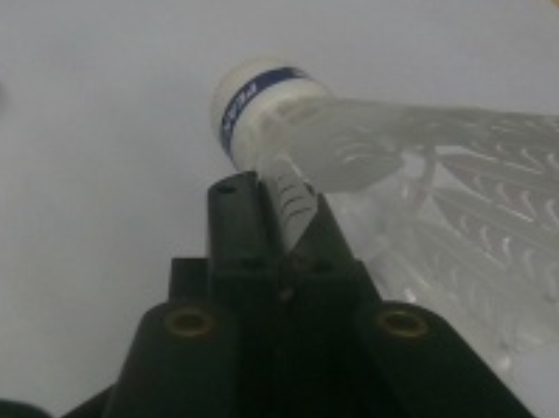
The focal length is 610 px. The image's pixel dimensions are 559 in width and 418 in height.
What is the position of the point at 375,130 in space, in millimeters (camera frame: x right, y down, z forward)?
(19, -17, 132)

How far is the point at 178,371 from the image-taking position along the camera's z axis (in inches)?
2.53

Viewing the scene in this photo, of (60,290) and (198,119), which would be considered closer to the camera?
(60,290)

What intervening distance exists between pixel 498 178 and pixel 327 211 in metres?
0.044

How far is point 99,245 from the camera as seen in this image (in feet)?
0.722

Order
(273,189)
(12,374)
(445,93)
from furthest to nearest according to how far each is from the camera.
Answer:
(445,93)
(12,374)
(273,189)

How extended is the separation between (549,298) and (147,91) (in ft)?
0.575

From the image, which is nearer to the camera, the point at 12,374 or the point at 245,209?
the point at 245,209

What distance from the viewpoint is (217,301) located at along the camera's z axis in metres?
0.081

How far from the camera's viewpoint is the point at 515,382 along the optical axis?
0.833 ft

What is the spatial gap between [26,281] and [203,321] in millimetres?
155

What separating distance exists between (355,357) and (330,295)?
0.42 inches

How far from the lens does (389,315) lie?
0.076 meters

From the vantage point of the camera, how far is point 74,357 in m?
0.203

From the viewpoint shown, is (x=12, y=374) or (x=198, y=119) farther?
(x=198, y=119)

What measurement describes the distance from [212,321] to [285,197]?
0.156ft

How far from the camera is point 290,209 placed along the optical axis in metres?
0.110

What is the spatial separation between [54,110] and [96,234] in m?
0.055

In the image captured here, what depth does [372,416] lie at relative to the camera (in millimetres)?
69

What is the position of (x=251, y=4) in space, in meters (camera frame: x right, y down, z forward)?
(-0.014, -0.096, 0.285)

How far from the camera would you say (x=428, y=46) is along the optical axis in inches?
12.11

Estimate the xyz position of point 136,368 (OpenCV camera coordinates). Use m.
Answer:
(-0.015, 0.017, 0.064)

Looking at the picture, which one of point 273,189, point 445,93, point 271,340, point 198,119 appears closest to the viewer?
point 271,340
